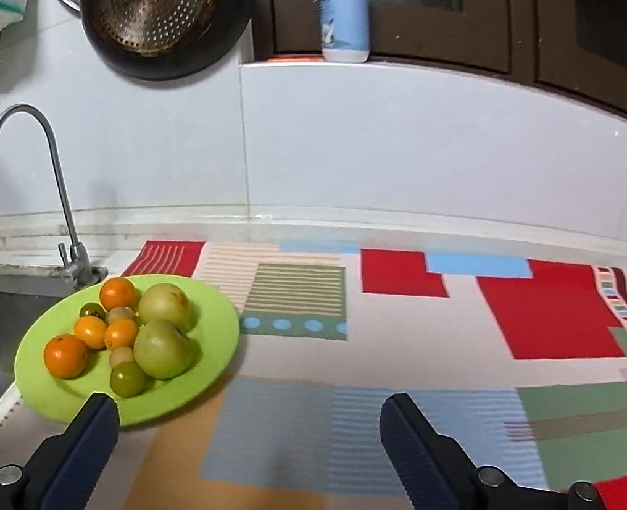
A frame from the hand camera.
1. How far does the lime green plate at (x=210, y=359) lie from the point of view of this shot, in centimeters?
Close to 30 centimeters.
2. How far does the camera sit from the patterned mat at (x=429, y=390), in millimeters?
About 297 millimeters.
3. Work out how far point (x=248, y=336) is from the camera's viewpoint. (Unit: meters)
Roughly 0.35 meters.
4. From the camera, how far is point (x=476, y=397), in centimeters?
It's 29 centimeters away.
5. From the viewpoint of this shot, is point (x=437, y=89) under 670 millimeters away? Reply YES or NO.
YES
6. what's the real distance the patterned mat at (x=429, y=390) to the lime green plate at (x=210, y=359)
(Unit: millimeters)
It comes to 187 millimeters.
